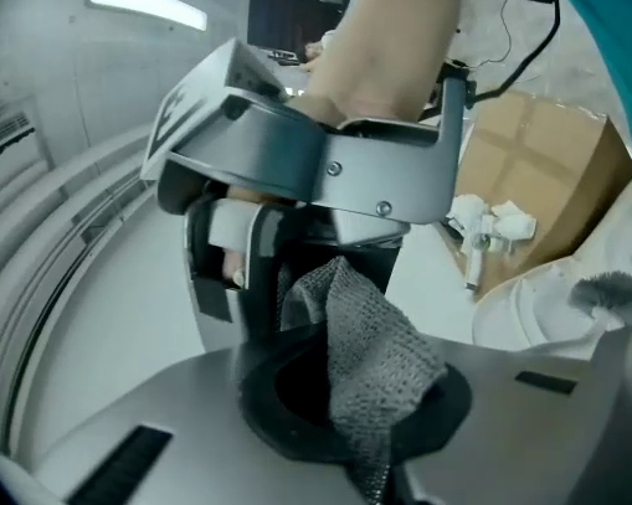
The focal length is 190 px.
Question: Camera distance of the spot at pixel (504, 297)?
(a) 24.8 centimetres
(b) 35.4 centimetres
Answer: (b)

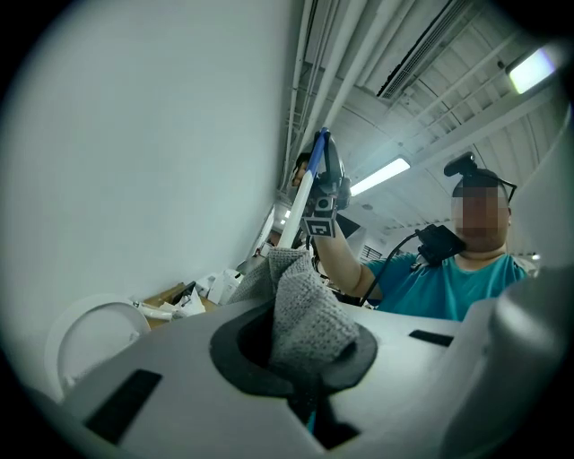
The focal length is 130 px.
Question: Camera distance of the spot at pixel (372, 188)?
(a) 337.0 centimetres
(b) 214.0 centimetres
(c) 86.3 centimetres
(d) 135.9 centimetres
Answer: (b)

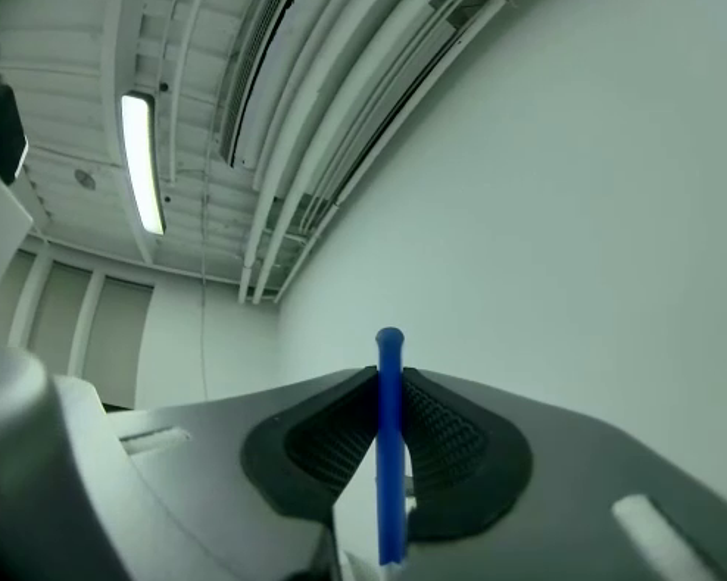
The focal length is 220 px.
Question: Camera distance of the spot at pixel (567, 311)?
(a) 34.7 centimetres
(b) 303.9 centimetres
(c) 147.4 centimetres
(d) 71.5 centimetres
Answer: (a)

